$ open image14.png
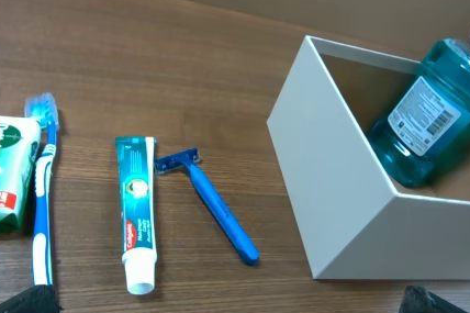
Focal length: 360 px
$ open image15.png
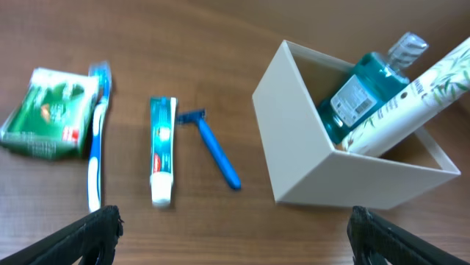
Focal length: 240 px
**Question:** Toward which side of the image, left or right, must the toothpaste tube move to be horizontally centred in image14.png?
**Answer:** Right

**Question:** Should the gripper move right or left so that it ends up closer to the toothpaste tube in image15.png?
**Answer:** Left

